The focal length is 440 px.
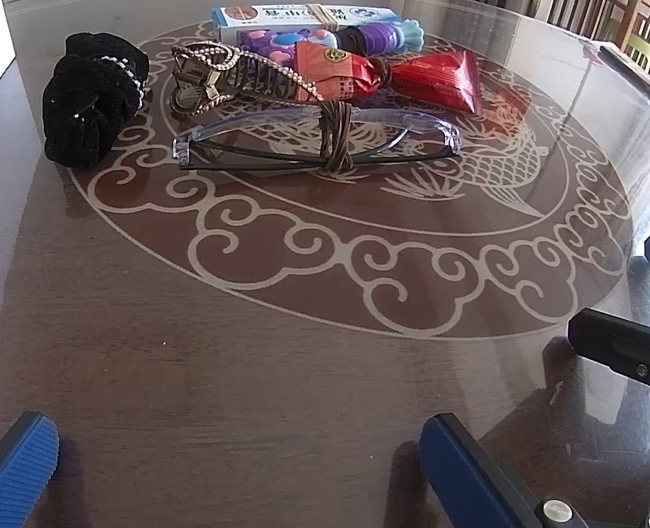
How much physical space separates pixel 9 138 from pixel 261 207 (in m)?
0.153

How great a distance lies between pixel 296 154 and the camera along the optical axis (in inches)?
7.92

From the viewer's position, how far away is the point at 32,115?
0.204 meters

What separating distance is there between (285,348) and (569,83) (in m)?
0.422

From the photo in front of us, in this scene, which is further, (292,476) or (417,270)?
(417,270)

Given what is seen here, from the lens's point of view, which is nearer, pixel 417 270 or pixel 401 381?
pixel 401 381

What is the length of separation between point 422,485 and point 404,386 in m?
0.032

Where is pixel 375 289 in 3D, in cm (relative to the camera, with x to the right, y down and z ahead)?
(1.8, 0.9, 15.5)

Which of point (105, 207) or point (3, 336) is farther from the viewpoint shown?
point (105, 207)

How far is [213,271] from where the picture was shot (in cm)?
14.9

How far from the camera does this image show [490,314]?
6.20 inches

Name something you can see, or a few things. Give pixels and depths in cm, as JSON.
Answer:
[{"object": "black scrunchie", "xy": [90, 103], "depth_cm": 16.1}, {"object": "purple toy", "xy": [359, 40], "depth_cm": 26.2}, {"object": "dark round table", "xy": [175, 368], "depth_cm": 12.3}, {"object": "white-blue box", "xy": [296, 14], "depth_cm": 27.8}]

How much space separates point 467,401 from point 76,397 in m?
0.123

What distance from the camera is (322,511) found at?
0.340ft

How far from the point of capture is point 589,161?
0.866 feet

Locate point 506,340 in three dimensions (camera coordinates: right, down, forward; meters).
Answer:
(0.068, 0.027, 0.151)

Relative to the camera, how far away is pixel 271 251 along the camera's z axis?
0.159 metres

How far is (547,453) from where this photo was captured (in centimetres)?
12.4
